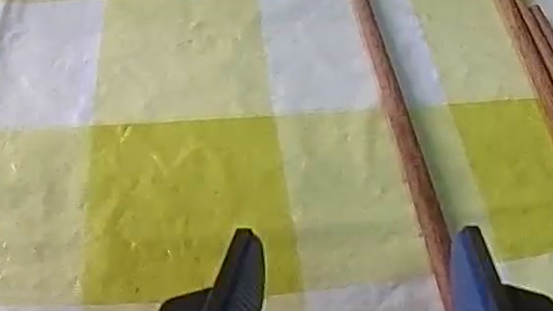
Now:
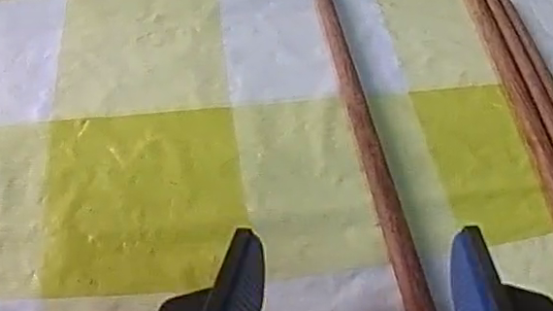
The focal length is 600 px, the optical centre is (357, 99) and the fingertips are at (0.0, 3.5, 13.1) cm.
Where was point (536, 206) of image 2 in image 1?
out of view
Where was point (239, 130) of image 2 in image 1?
[282, 140]
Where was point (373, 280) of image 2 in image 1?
[415, 290]
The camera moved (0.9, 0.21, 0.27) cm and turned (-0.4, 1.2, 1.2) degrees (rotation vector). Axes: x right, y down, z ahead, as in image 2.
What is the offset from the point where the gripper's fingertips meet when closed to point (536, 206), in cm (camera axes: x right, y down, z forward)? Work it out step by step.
In image 1: out of view, so can't triangulate
Depth ≈ 17.5 cm
Right of the camera ≈ 5.4 cm
Down from the camera ≈ 3.3 cm
From the fingertips = (right, down, depth) - fingertips = (5.4, 3.3, 17.5) - (0.0, 3.5, 13.1) = (5.4, -0.2, 4.4) cm
Would the fingertips close on that exact spot? no
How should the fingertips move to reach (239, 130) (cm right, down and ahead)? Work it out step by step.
In image 1: (282, 140)
Lens distortion: small
Without the rotation = (282, 140) rotated by (0.4, -1.2, -1.2) degrees = (270, 138)
Disparity in x = 270 - 239 = 31 px
Pixels from centre = 270 - 357 = -87 px
Depth = (focal length × move right - pixels from centre × move ahead) / disparity = (600 × 0.9 - (-87) × 0.27) / 31 = (540 - (-23.49)) / 31 = 563.49 / 31 = 18.2 cm
Right of the camera = (x - centre x) × depth / focal length = (239 - 357) × 18.2 / 600 = -3.6 cm
Down from the camera = (y - centre y) × depth / focal length = (130 - 99) × 18.2 / 600 = 0.9 cm
From the fingertips = (right, down, depth) - fingertips = (-3.6, 0.9, 18.2) - (0.0, 3.5, 13.1) = (-3.6, -2.6, 5.1) cm
Would the fingertips close on that exact spot? no
